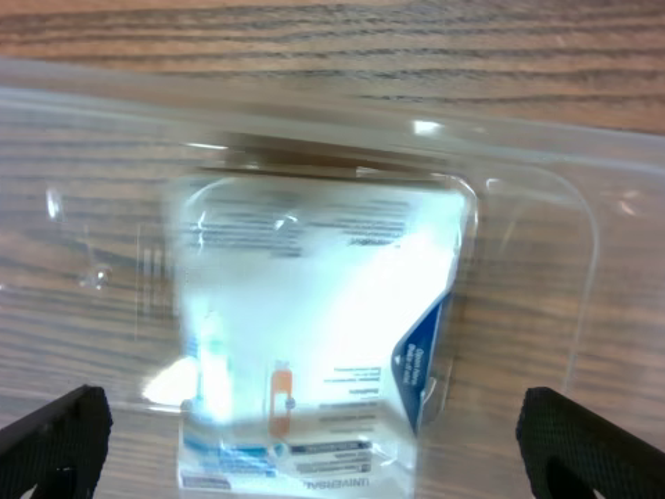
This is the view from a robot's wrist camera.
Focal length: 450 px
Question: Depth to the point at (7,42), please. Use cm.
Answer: Roughly 15.7 cm.

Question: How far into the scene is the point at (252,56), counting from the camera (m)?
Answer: Looks like 0.161 m.

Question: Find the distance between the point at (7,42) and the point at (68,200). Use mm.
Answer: 61 mm

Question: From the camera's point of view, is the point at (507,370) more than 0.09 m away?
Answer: Yes

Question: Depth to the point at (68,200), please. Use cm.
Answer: 16.9 cm.

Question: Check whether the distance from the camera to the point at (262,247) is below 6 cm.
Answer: No

